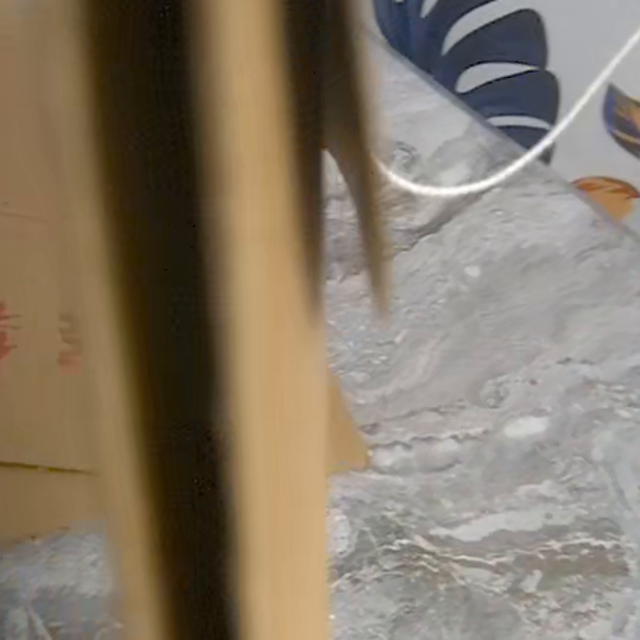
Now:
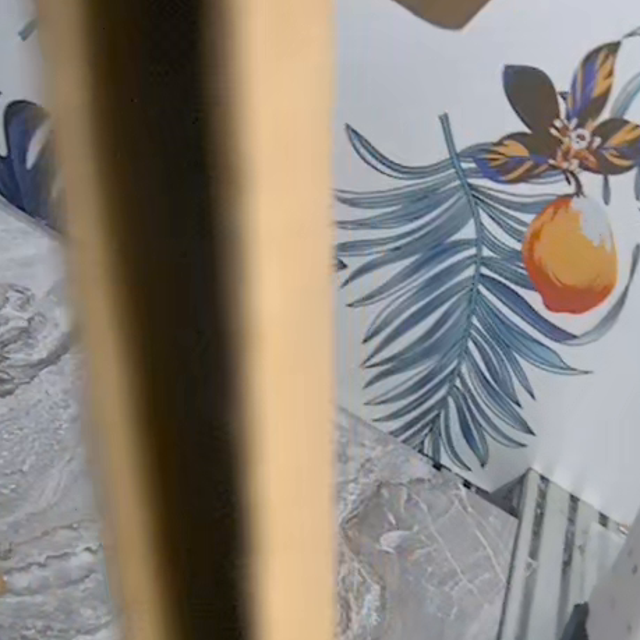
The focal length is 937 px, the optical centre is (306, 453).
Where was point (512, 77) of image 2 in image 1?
out of view
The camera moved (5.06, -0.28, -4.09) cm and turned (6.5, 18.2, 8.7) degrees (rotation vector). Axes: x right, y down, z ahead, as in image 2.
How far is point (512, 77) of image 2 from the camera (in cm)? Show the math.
In image 1: out of view, so can't triangulate
Depth ≈ 65.5 cm
